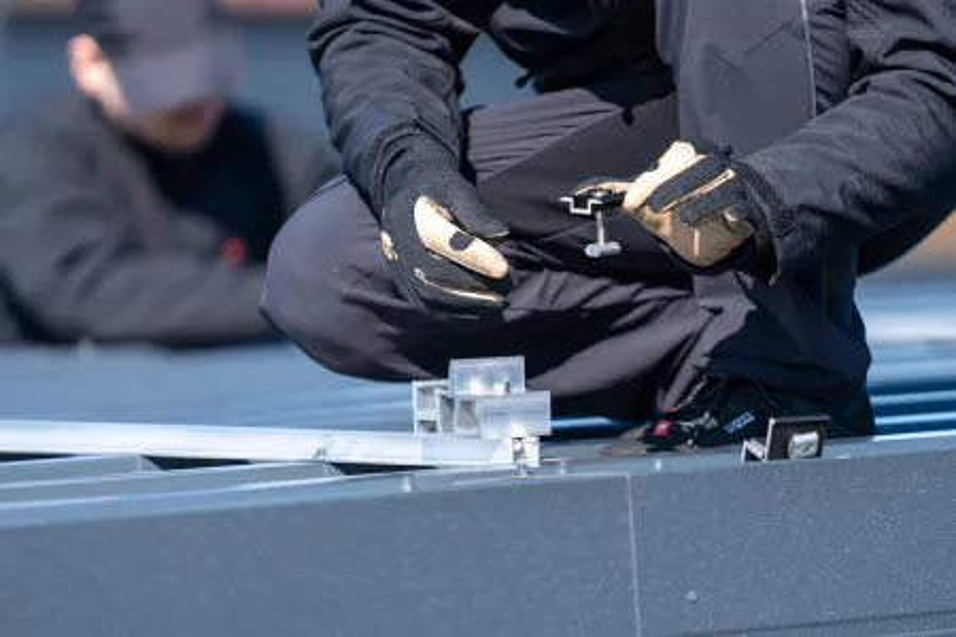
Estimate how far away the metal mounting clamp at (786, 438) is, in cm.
588.0
